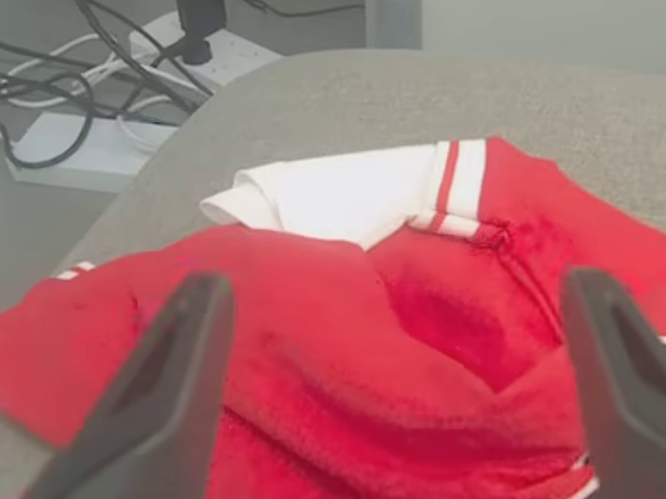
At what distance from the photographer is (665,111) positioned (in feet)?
1.13

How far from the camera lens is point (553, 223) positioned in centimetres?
25.6

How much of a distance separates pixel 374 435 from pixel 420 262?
7.0cm

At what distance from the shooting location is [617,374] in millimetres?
83

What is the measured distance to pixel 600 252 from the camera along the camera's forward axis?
24.7 cm

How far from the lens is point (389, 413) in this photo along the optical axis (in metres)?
0.20

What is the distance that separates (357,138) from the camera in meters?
0.35

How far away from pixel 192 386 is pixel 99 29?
1.14 metres

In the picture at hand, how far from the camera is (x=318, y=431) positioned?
20.6cm

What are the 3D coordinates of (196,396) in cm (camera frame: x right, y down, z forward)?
(-1.3, 1.5, 8.7)

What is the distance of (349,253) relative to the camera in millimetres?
248

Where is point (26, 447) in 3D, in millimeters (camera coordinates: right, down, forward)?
(-89, 58, 259)

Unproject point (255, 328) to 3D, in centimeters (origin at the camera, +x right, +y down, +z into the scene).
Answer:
(-1.9, 2.0, 21.6)

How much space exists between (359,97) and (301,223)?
0.433 feet

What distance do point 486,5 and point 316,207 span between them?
491 mm

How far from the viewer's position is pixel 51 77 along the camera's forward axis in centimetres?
110.8
